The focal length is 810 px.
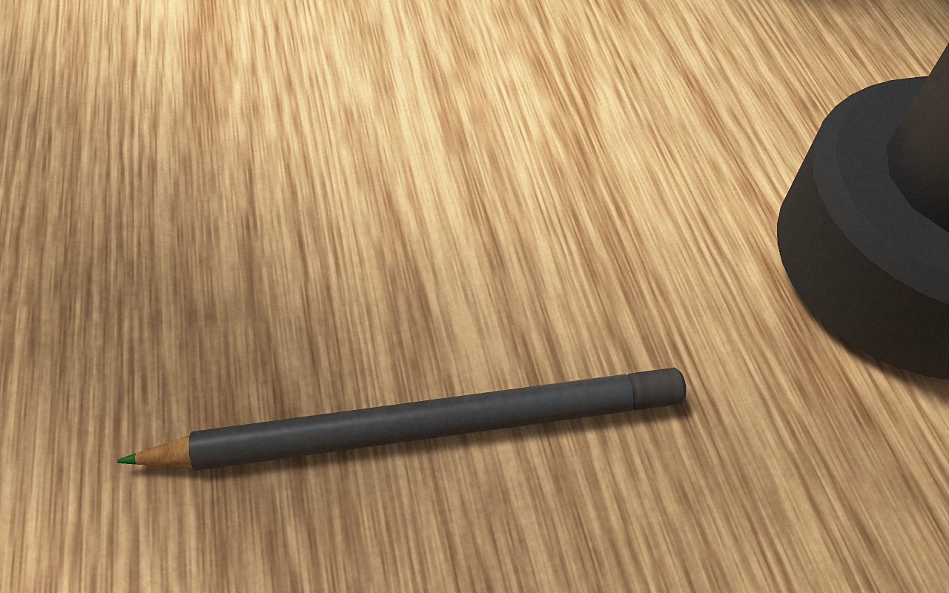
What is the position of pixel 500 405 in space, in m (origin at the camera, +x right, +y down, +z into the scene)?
(0.006, 0.024, 0.183)

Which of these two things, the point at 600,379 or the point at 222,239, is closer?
the point at 600,379

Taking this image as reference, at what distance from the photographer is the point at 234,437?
178 mm

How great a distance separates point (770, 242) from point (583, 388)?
74 millimetres

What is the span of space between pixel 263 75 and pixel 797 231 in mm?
164

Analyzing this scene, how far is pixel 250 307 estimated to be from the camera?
0.680 ft

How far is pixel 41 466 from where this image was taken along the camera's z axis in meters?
0.18

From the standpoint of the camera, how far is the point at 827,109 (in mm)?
247

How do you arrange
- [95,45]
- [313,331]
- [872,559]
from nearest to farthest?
[872,559] → [313,331] → [95,45]

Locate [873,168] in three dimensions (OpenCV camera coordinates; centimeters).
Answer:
(9.2, -2.9, 18.7)

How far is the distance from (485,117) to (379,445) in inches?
4.33

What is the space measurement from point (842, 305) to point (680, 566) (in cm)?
7.3

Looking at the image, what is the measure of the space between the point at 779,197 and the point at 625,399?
0.08 meters

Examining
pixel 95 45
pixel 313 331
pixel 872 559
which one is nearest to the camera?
pixel 872 559

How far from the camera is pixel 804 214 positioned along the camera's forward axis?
19.7 centimetres

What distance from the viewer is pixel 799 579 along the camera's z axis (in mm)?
171

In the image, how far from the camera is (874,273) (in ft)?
0.59

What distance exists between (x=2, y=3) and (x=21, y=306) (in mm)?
129

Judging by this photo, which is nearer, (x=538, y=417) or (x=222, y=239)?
(x=538, y=417)

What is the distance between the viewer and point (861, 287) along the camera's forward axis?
184 millimetres

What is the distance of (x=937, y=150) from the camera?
0.17 meters

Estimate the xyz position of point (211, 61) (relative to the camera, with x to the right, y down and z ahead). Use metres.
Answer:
(-0.083, -0.075, 0.258)
